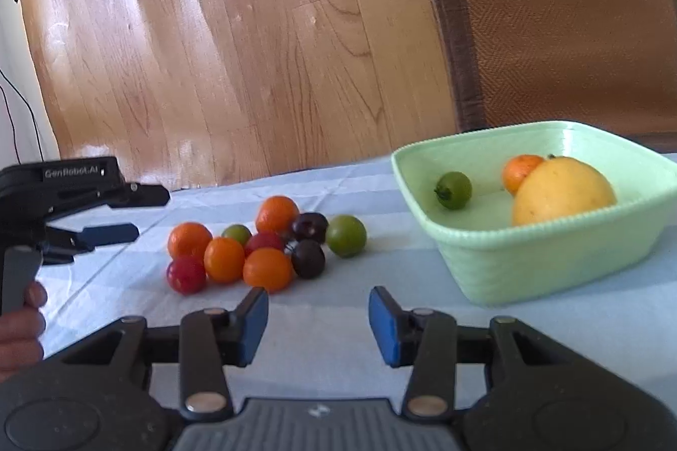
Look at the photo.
the green fruit at (x=454, y=189) physical width (m) = 0.030
farther of the brown chair and the large yellow fruit at (x=564, y=191) = brown chair
the pale green basket range from camera (m) = 0.143
